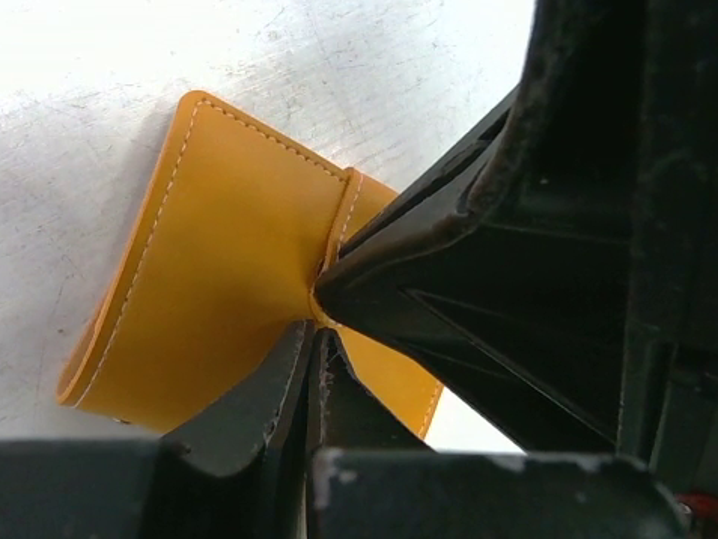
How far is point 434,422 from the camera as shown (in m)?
0.206

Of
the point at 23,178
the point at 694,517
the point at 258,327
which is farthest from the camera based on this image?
the point at 258,327

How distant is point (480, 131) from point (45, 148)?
0.089 metres

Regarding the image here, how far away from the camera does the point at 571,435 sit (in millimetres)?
109

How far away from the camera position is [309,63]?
0.519 feet

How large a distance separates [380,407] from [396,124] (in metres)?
0.109

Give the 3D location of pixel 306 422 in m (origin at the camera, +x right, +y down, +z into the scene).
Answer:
(-0.008, 0.024, 0.091)

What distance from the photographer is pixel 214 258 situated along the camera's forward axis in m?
0.134

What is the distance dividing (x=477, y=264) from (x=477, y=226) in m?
0.019

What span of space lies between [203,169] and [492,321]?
0.233 ft

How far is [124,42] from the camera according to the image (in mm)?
129

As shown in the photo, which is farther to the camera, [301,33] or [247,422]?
[301,33]

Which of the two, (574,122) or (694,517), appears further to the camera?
(694,517)

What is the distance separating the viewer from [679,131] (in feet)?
0.157

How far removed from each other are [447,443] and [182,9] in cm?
16.1

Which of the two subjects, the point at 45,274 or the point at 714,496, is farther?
the point at 45,274

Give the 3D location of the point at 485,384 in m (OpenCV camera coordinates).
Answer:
(0.026, 0.023, 0.122)

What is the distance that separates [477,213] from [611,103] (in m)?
0.020

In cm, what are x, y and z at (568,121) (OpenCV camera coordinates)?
(2.1, -1.5, 6.1)

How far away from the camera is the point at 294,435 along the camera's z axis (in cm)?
8.4

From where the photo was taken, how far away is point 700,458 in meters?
0.075

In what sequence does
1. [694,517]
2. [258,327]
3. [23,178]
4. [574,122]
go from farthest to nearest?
1. [258,327]
2. [23,178]
3. [694,517]
4. [574,122]

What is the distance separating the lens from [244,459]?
2.68 inches
